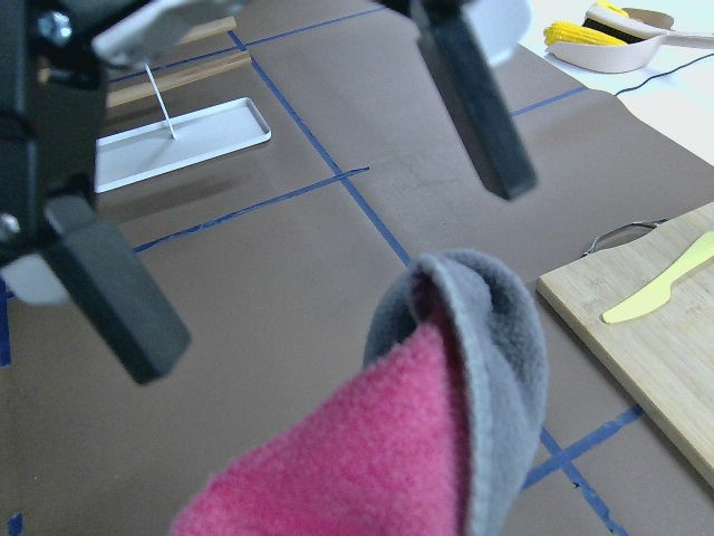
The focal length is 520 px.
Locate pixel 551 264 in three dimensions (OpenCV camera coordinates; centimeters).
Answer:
(20.0, -0.2, 53.5)

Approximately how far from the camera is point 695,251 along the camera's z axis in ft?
1.68

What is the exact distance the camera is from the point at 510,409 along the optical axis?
0.425 ft

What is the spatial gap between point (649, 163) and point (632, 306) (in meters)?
0.25

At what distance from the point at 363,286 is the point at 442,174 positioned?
0.655 feet

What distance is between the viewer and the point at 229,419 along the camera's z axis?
0.44 meters

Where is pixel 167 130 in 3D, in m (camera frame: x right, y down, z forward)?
(-0.270, -0.193, 0.730)

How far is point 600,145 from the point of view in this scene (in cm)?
66.2

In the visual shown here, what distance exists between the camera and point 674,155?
2.106 ft

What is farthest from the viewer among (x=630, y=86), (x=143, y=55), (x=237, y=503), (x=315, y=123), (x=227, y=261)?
(x=630, y=86)

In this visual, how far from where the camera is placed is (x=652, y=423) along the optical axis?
0.42 m

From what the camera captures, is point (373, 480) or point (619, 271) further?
point (619, 271)

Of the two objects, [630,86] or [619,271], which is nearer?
[619,271]

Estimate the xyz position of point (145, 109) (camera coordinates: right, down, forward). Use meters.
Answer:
(-0.317, -0.233, 0.769)

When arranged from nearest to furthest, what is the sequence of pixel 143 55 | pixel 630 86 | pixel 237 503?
pixel 237 503 → pixel 143 55 → pixel 630 86

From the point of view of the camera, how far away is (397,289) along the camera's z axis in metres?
0.17

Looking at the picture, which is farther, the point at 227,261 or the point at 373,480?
the point at 227,261

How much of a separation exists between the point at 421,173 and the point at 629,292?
275 millimetres

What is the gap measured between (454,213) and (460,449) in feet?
1.61

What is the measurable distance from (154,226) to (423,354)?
1.786 ft

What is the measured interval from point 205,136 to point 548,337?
1.691 feet

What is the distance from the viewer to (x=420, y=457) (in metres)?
0.12

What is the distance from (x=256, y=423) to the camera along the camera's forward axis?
1.430 feet
